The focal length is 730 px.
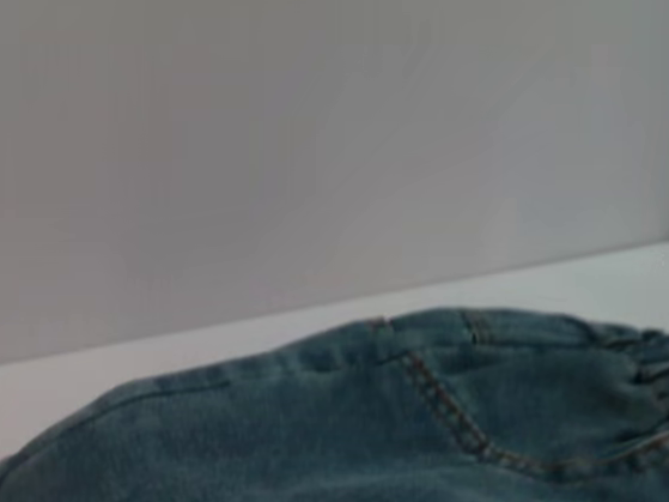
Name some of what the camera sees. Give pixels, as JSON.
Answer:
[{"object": "gathered waist", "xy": [666, 388]}, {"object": "shorts", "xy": [421, 447]}]

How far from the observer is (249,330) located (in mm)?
449

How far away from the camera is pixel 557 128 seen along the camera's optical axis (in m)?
0.576

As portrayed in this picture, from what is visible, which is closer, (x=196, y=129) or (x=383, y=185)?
(x=196, y=129)

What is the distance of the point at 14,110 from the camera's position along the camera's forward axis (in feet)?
1.148

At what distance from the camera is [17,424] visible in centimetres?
33.1

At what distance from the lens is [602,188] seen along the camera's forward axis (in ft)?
2.095

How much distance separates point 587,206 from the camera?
25.02 inches

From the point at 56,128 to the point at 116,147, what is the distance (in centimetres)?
3.2

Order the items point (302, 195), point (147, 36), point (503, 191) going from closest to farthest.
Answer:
point (147, 36) < point (302, 195) < point (503, 191)

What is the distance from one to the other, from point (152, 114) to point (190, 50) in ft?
0.130

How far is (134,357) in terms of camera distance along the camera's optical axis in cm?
40.1

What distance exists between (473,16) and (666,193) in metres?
0.319

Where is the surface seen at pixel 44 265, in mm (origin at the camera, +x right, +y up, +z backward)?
(-151, -8, -380)

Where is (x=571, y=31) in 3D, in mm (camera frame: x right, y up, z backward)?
(174, 161, -547)

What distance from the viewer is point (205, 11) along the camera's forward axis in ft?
1.273

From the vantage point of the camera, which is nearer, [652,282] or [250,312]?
[250,312]

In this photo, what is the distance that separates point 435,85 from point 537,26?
97 mm
